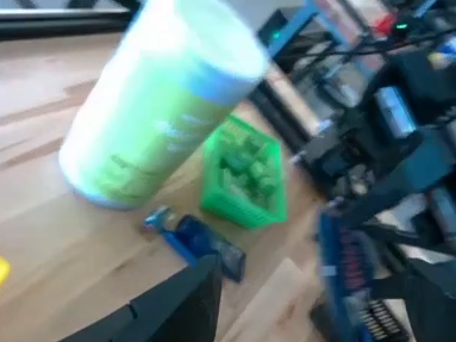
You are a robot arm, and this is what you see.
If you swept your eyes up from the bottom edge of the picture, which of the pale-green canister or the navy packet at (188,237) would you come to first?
the navy packet
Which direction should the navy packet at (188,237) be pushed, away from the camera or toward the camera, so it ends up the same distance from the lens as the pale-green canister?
toward the camera
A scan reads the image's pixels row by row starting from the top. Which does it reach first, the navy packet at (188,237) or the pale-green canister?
the pale-green canister
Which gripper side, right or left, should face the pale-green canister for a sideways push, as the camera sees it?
left
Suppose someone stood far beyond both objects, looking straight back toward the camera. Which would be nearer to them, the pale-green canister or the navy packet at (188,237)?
the navy packet
